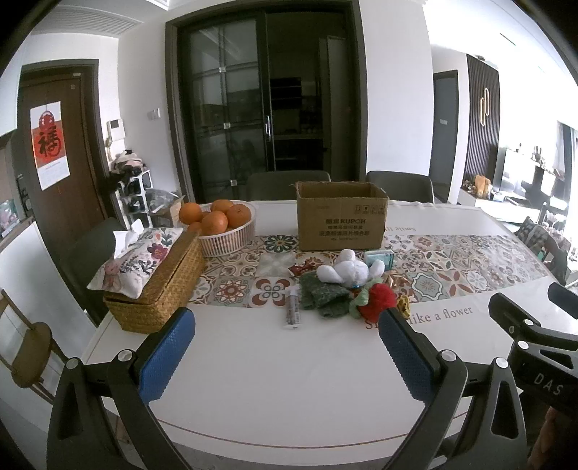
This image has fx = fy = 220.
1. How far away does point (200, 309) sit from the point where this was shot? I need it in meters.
roughly 0.436 meters
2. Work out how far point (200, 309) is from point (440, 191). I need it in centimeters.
roughly 375.8 centimeters
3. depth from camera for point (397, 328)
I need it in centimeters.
roughly 8.7 centimeters
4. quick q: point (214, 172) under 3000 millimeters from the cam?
yes
